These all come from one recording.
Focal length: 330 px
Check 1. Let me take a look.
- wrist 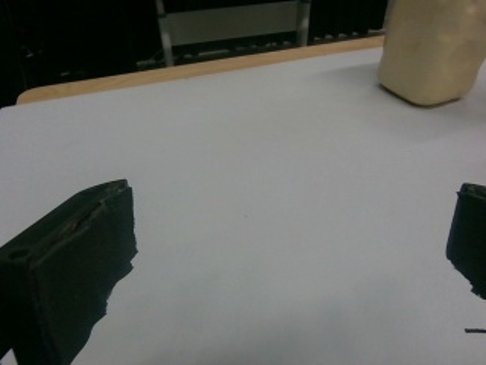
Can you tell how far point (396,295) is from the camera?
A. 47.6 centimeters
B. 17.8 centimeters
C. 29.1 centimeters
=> B. 17.8 centimeters
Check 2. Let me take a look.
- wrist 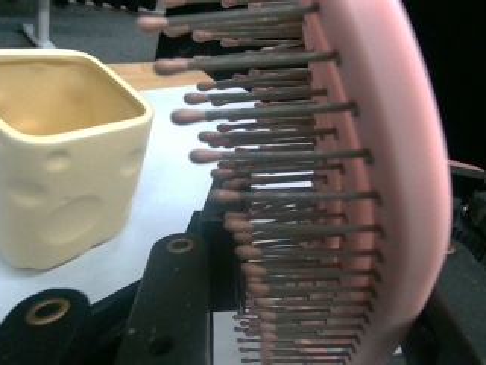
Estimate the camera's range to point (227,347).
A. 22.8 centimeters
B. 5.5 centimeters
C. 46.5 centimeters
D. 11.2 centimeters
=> A. 22.8 centimeters
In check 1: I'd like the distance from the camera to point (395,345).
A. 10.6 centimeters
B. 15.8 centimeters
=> B. 15.8 centimeters
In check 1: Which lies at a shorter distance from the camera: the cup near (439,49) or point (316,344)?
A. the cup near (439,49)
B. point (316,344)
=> B. point (316,344)
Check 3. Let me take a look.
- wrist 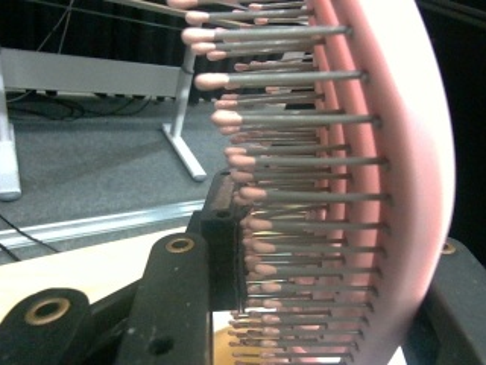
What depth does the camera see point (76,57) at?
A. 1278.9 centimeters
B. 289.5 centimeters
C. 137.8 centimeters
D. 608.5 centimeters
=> C. 137.8 centimeters
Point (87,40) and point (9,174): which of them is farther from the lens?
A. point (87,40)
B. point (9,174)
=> A. point (87,40)
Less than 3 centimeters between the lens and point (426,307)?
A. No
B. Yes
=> A. No
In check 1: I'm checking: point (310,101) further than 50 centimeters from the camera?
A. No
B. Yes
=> A. No
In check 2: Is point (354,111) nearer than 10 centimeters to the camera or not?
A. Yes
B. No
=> A. Yes
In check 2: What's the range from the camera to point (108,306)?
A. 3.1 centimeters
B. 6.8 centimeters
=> B. 6.8 centimeters
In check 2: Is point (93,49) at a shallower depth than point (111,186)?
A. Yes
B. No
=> B. No
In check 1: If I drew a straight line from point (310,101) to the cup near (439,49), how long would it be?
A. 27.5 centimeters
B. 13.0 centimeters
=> B. 13.0 centimeters
